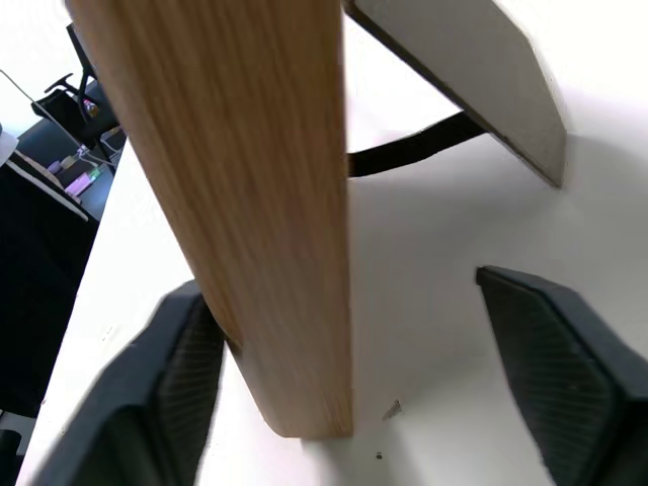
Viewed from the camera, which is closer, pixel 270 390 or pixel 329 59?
pixel 329 59

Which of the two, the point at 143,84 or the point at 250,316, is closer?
the point at 143,84

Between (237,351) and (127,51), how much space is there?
0.057m

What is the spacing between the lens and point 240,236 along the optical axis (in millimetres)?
63

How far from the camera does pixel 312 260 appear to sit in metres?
0.066

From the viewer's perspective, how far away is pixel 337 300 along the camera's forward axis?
72 millimetres

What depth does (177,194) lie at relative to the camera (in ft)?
0.197

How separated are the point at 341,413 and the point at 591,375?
5.9cm

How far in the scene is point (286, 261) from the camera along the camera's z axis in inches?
2.58

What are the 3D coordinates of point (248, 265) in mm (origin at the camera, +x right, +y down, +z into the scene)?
(-12, 4, 66)

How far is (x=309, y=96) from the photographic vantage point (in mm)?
52

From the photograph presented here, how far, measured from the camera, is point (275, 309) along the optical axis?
0.072 m

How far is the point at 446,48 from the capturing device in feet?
0.306

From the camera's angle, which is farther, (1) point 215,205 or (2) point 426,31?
(2) point 426,31

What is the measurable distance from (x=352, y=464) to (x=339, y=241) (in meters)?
0.070

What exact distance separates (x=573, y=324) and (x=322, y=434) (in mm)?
71

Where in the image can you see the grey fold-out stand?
(476, 71)

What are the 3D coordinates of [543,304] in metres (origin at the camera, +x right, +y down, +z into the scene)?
(0.041, 0.011, 0.073)
